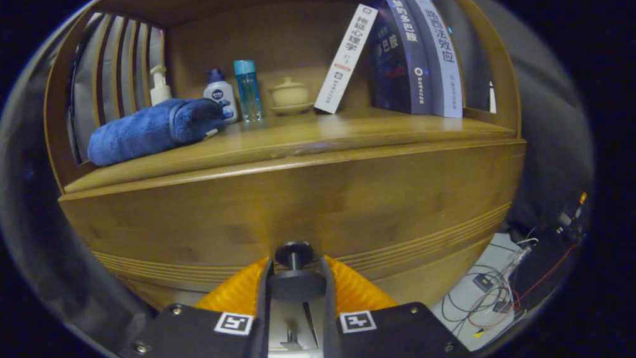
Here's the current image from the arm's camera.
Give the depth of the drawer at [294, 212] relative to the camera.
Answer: 122 mm.
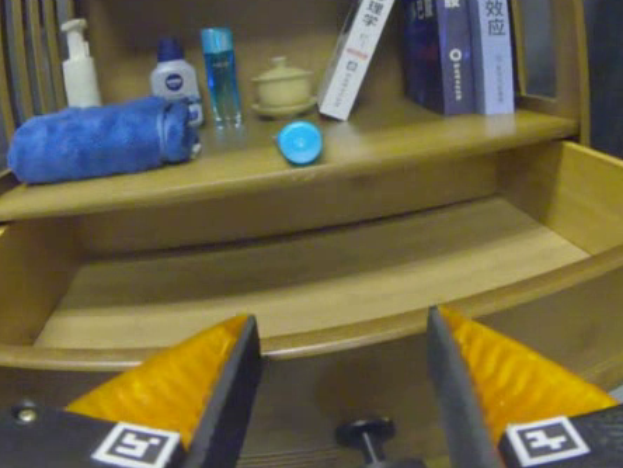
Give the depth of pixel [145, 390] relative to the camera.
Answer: 111 mm.
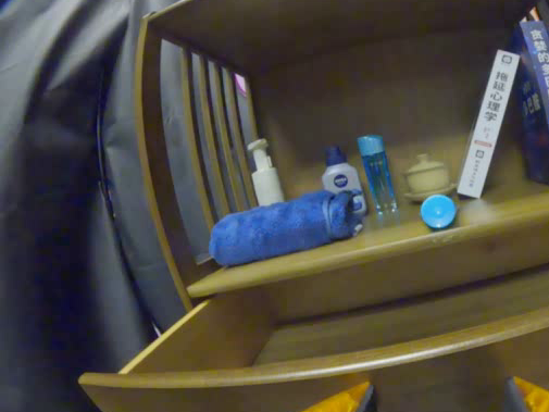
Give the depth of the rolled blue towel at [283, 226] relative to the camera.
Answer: 385 mm.
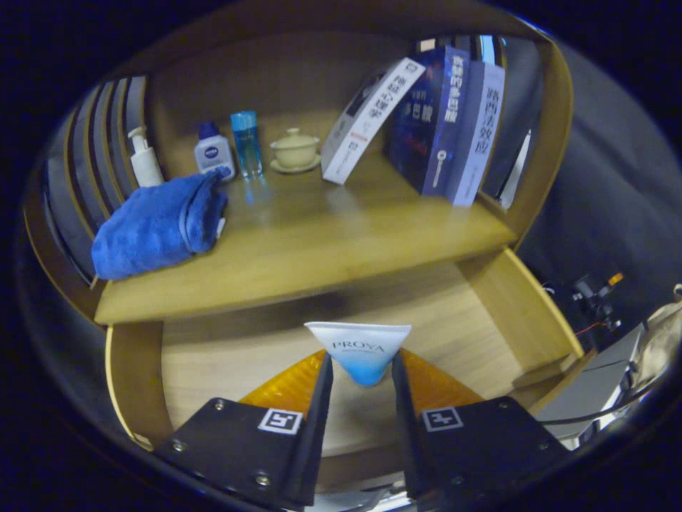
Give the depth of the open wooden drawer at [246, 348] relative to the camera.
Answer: 255 mm.
